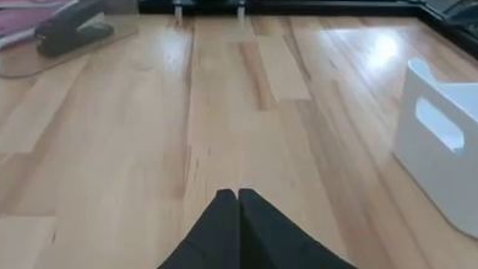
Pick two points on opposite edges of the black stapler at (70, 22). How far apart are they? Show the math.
Actual size ≈ 5.3 cm
Endpoints: (65, 9), (79, 47)
Size in pixels = √((79 - 65)² + (47 - 9)²) = 40 px
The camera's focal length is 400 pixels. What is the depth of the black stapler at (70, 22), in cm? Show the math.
Depth = focal length × actual size / size in pixels = 400 × 5.3 / 40 = 53.0 cm
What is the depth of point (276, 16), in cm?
68.7
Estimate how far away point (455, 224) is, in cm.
28.2
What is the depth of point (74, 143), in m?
0.366
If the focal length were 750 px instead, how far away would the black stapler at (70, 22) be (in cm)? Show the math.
Depth = focal length × actual size / size in pixels = 750 × 5.3 / 40 = 99.4 cm
